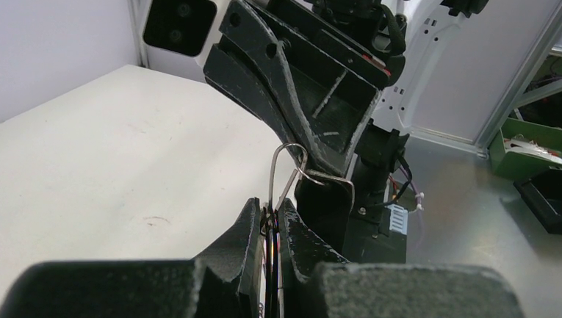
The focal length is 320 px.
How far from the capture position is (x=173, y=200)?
558mm

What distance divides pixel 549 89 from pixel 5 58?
2.45 metres

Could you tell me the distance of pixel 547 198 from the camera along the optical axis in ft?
2.15

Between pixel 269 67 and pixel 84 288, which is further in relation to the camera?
pixel 269 67

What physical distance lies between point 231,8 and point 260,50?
34mm

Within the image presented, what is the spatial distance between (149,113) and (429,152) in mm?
687

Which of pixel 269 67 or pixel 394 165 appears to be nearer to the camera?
pixel 269 67

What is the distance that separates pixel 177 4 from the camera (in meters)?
0.21

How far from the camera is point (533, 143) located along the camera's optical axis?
2.694 feet

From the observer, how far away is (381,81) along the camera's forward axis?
7.34 inches

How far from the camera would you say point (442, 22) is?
0.45 m

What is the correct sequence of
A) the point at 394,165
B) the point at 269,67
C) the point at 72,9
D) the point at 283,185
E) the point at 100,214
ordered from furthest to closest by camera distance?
the point at 72,9 → the point at 283,185 → the point at 394,165 → the point at 100,214 → the point at 269,67

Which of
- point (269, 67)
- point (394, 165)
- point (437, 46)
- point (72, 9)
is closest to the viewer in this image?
point (269, 67)

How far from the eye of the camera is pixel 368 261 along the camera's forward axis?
1.640 feet

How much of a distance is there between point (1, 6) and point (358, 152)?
0.76m

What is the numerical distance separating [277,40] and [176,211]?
0.44 metres

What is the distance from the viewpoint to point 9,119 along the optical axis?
697 millimetres

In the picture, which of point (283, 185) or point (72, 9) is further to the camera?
point (72, 9)

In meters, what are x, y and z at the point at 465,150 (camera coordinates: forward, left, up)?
(0.794, -0.458, 0.022)

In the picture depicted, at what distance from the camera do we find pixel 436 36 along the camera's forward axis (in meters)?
0.46

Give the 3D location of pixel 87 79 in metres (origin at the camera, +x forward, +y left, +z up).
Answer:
(0.862, 0.531, 0.217)

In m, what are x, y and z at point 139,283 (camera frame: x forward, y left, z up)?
(0.031, 0.014, -0.013)

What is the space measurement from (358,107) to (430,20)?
1.140 feet
